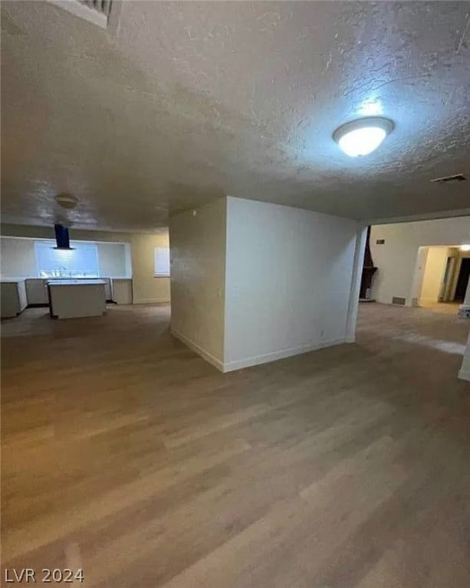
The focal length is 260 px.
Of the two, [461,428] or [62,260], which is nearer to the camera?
[461,428]

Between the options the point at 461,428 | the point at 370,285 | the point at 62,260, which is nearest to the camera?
the point at 461,428

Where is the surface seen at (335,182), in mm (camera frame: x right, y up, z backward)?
(998, 1109, -2574)

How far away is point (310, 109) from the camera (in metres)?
1.35

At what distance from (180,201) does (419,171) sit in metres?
2.75

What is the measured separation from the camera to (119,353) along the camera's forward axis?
417 cm

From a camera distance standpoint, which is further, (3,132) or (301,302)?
(301,302)

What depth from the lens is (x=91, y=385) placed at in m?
3.12

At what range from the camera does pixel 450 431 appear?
2.43m

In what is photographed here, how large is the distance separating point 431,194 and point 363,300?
304 inches

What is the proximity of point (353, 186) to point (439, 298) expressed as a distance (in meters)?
10.5

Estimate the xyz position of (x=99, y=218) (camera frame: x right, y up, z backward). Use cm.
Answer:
(-277, 154, -530)

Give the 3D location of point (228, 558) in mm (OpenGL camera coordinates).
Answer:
(-32, -1377, -1347)

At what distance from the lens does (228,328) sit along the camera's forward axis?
3.51m

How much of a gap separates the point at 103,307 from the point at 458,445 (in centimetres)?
716

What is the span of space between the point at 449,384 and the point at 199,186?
157 inches

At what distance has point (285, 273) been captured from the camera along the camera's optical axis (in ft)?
12.9

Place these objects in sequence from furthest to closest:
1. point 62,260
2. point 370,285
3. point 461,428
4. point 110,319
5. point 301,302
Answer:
point 370,285, point 62,260, point 110,319, point 301,302, point 461,428

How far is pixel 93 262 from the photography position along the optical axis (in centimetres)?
847

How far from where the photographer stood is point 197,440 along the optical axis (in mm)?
2221

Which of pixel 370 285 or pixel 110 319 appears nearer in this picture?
pixel 110 319

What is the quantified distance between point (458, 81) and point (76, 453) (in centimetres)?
326

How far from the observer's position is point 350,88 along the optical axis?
1184mm
